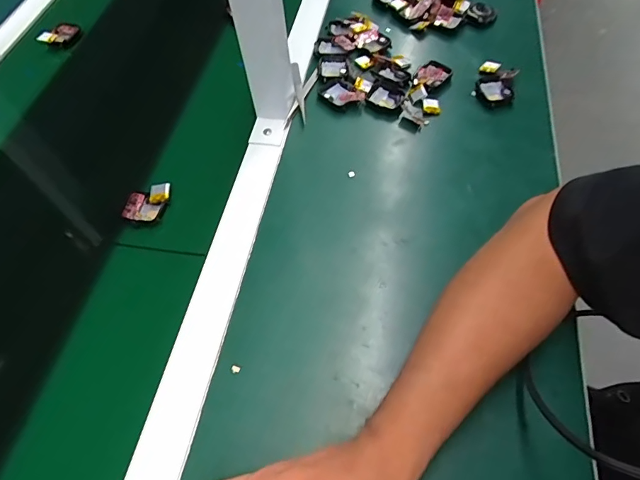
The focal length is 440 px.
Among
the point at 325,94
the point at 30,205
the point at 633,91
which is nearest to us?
the point at 325,94

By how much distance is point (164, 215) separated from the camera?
1.499 ft

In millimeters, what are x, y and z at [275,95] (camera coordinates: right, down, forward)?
(-50, -166, 498)

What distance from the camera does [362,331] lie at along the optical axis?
1.250 ft

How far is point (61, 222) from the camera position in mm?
897

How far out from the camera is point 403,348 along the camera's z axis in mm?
367

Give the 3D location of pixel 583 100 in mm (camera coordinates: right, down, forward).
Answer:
(822, -436, 1344)

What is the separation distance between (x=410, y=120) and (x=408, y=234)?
0.513ft

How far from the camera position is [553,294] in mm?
322

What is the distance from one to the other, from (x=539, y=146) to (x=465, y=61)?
149mm

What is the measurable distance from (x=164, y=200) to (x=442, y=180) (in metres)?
0.29

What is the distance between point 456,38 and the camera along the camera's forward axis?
0.56 m

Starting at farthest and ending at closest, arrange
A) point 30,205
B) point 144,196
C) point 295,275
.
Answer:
1. point 30,205
2. point 144,196
3. point 295,275

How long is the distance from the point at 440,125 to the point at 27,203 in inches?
31.23

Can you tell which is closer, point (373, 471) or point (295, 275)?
point (373, 471)

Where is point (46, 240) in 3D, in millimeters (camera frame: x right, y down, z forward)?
(-552, 1, 891)

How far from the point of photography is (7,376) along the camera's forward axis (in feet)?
2.82

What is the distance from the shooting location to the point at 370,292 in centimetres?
39.9

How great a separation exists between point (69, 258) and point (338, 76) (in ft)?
2.33

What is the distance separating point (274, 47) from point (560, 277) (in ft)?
1.14

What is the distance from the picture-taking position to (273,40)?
0.45 metres

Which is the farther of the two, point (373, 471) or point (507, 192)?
point (507, 192)
